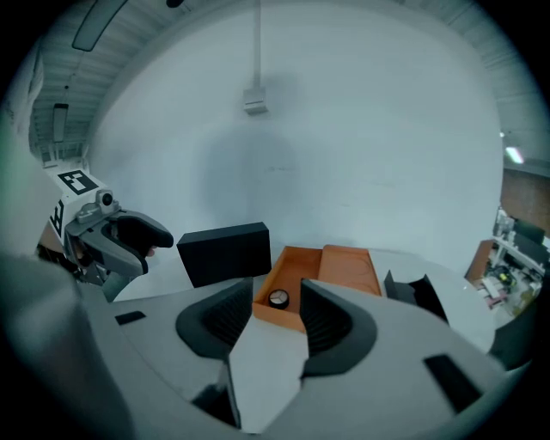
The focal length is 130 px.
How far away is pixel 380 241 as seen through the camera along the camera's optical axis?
18.49 inches

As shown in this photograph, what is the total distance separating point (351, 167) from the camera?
1.352 feet

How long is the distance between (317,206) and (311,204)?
0.025 m

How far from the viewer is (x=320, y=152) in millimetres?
419

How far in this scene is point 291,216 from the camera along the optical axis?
0.510 metres

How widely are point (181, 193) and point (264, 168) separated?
46.2 centimetres

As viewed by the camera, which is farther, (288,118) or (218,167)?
(218,167)

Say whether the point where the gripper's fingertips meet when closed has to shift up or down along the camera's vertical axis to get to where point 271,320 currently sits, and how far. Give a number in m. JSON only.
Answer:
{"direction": "down", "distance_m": 0.161}

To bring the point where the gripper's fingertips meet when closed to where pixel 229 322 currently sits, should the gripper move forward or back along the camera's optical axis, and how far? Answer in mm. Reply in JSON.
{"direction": "back", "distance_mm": 43}

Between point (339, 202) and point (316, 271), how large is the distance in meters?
0.264

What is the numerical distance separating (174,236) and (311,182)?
2.771 feet

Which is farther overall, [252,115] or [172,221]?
[172,221]

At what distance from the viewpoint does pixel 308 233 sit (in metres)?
0.518

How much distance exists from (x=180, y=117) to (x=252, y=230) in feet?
2.225

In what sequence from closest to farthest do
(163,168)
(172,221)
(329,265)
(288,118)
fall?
(329,265), (288,118), (163,168), (172,221)

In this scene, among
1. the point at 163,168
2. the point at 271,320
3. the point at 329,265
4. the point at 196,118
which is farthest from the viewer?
the point at 163,168

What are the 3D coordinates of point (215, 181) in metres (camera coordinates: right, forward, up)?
(-0.266, 0.525, 0.158)

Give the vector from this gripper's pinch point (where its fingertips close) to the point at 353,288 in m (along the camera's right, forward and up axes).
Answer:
(0.167, 0.120, -0.093)

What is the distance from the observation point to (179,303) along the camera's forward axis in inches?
1.83

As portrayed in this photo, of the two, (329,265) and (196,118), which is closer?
(329,265)

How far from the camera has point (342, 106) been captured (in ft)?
1.145

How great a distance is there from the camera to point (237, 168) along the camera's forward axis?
0.490m

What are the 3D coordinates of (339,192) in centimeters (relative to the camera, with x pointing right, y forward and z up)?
(23.1, 44.8, 9.6)

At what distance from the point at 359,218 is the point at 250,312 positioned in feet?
1.685

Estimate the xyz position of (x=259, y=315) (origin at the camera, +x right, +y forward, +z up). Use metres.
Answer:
(-0.035, 0.240, -0.210)

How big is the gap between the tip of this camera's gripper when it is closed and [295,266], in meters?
0.321

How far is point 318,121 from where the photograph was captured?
15.15 inches
